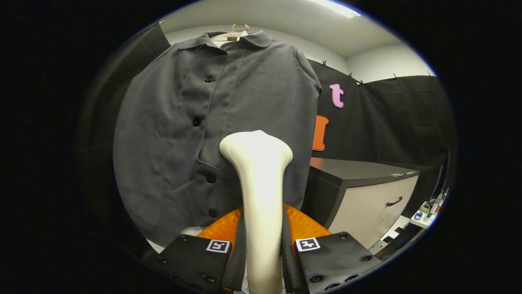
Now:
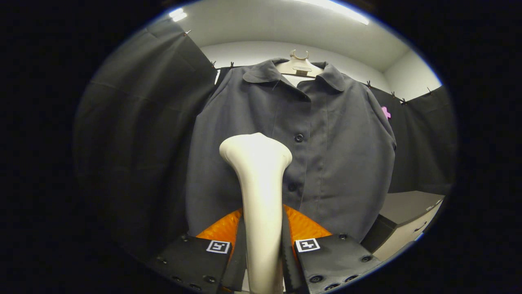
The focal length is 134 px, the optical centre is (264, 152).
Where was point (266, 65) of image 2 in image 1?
[201, 36]
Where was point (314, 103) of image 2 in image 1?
[231, 55]
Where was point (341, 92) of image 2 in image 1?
[263, 48]
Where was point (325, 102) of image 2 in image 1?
[243, 55]
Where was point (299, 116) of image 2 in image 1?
[213, 65]
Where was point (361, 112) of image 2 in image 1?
[282, 62]
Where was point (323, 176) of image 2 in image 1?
[229, 111]
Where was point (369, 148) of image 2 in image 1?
[288, 89]
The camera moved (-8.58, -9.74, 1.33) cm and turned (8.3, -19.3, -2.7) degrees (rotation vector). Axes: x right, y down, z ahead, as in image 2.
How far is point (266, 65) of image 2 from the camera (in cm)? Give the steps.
Same point in image 1: (201, 36)
Lens distortion: too large to triangulate
Depth by eye ≈ 26.8 cm
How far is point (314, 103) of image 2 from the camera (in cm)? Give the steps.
Same point in image 1: (231, 55)
Lens distortion: too large to triangulate
Depth by eye ≈ 24.6 cm
